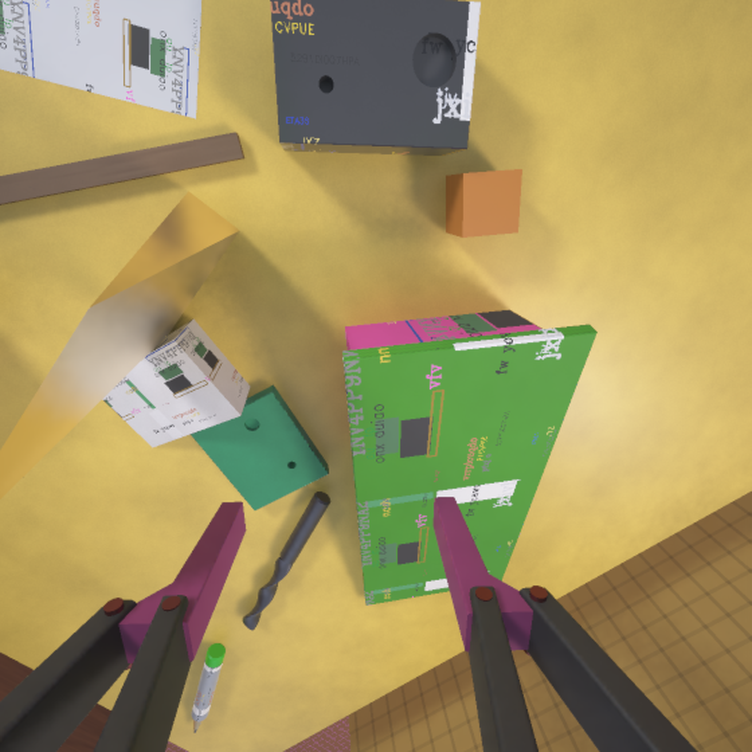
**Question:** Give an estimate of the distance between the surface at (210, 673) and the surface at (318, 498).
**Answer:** Approximately 18.2 cm

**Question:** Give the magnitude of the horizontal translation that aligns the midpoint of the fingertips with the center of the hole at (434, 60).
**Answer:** Approximately 17.1 cm

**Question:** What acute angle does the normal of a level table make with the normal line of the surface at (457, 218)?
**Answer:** Approximately 89 degrees

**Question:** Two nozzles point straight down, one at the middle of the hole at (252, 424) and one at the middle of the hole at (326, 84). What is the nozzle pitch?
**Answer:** Approximately 17.5 cm

